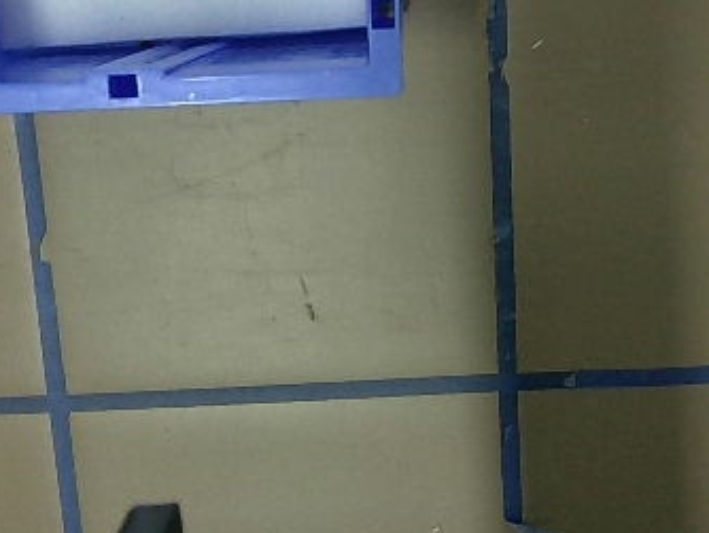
Operator: For the log: distance between the surface at 425,404 and the surface at 468,22? Round it. Spell it out.
Robot: twenty centimetres
Operator: How much is the distance from the surface at 183,83 to the surface at 332,192? Round it. Spell it out.
Robot: sixteen centimetres
Operator: how far away is the surface at 332,192 from the camera in this shot
Round it. Spell it out.
Robot: fifty centimetres
